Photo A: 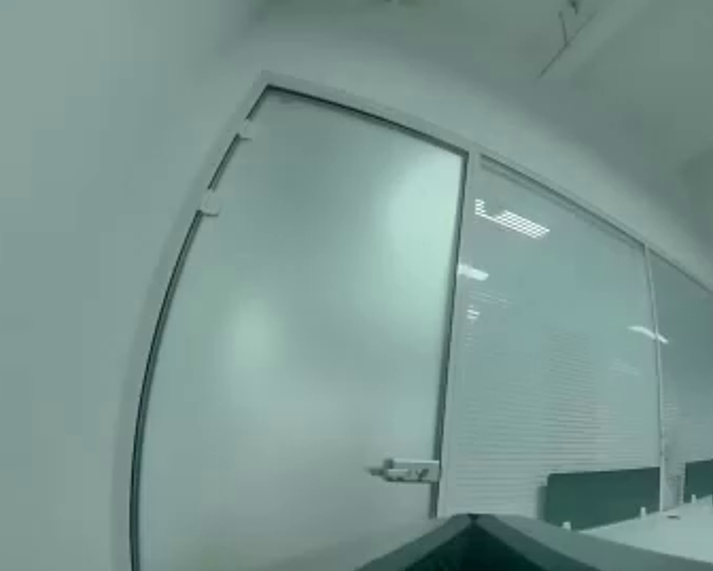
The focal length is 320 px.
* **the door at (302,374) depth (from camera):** 940 millimeters
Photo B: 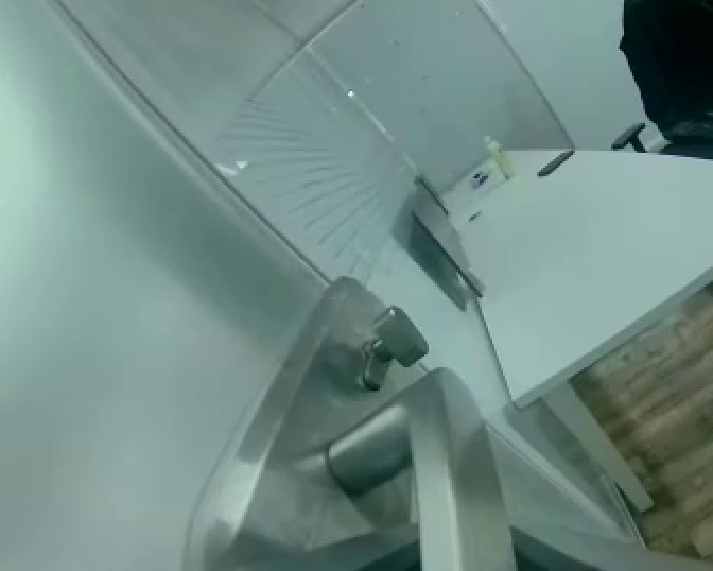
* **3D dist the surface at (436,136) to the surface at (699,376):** 2323 millimeters
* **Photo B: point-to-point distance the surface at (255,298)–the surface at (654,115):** 1743 millimeters
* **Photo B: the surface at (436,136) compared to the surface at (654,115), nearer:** the surface at (654,115)
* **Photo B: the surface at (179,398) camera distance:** 141 millimeters
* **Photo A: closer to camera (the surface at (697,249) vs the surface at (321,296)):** the surface at (321,296)
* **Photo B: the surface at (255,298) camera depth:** 222 millimeters
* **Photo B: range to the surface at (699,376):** 596 millimeters
